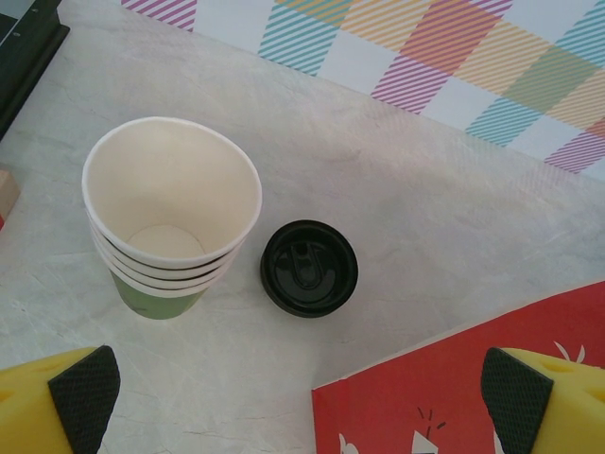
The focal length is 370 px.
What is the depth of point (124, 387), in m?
0.272
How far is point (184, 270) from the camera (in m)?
0.187
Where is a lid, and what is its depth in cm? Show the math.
Pixel: (309, 271)
Edge pixels: (274, 234), (342, 303)
Apparent size = √((342 - 274)² + (303 - 234)²) = 97 px
True size ≈ 8.8 cm
Distance from the camera = focal length · true size / apparent size = 370 · 8.8 / 97 = 33.6 cm
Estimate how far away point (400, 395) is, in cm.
21.5
